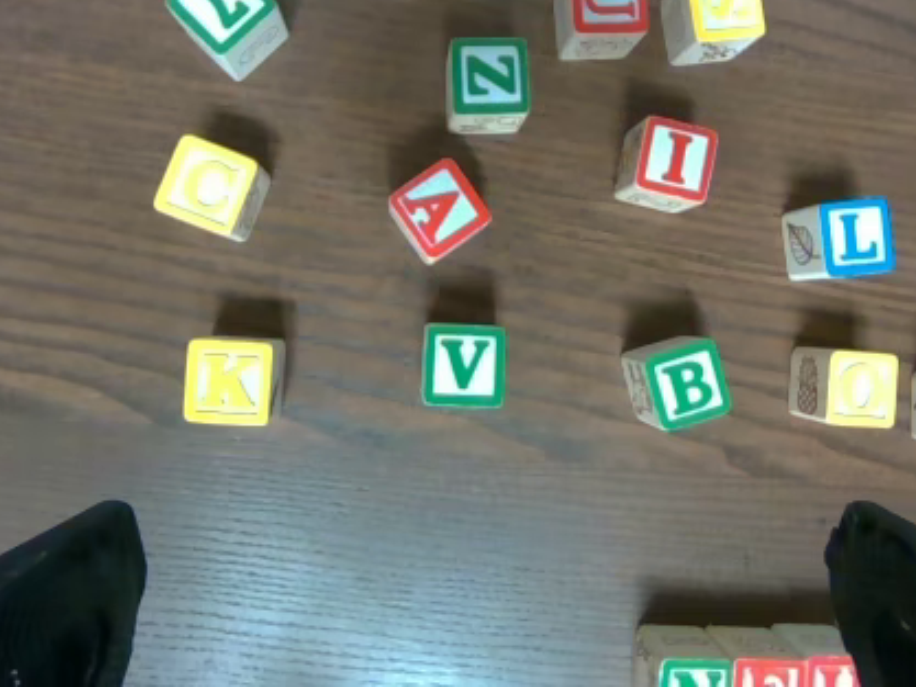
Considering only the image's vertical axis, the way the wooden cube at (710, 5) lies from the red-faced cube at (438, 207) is up.
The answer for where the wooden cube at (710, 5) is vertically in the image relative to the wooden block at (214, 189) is up.
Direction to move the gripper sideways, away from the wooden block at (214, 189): right.
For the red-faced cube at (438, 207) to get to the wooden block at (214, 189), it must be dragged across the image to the left.
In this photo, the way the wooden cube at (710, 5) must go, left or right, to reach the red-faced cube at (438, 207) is left.
